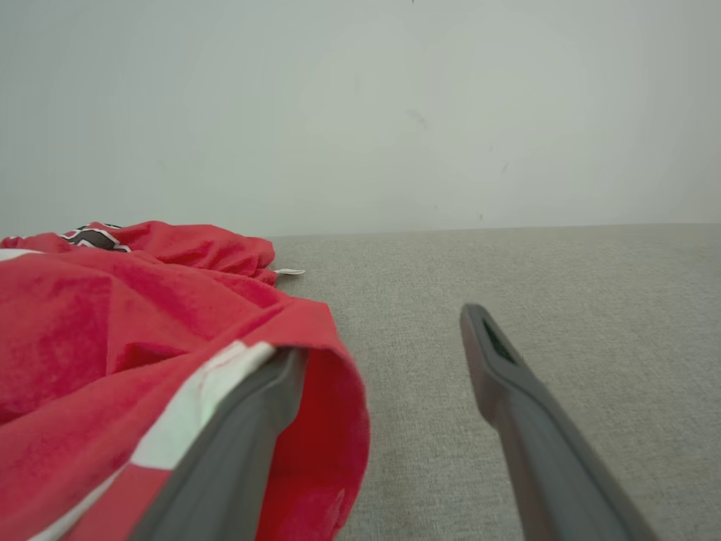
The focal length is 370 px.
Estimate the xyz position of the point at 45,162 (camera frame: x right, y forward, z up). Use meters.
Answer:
(-0.493, 0.578, 0.169)

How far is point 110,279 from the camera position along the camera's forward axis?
0.174 metres

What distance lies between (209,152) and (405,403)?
0.534m

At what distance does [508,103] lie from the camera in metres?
0.580

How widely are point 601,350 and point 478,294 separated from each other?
88 millimetres

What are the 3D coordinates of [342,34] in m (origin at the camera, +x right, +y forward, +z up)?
(-0.025, 0.516, 0.337)

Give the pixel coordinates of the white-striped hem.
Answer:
(197,399)

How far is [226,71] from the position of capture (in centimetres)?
53.0

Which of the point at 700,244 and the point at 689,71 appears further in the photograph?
the point at 689,71

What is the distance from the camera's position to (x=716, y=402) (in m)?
0.193

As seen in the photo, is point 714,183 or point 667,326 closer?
point 667,326

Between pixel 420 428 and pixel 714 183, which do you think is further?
pixel 714 183

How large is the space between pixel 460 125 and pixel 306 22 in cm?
27.6

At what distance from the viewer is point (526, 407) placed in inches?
2.67

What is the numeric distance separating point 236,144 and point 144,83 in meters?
0.148

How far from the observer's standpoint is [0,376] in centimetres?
14.8

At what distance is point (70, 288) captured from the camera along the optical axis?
0.167 metres

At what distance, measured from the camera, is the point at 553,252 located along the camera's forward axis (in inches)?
13.35
